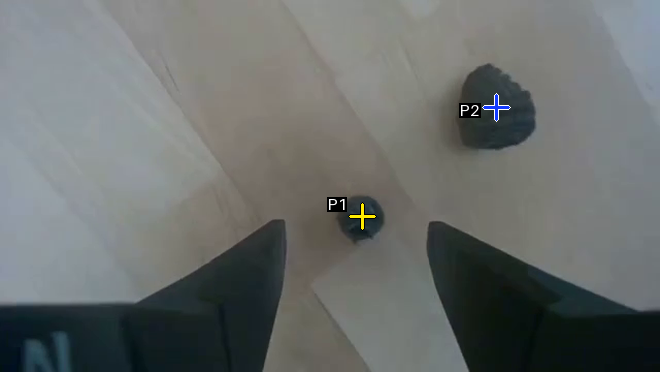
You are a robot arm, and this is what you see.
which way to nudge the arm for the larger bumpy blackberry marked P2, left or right right
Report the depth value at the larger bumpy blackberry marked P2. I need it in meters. 0.095
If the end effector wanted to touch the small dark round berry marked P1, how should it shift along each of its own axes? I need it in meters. left by 0.001, up by 0.011, back by 0.004
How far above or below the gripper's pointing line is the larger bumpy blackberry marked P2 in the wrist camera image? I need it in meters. up by 0.043
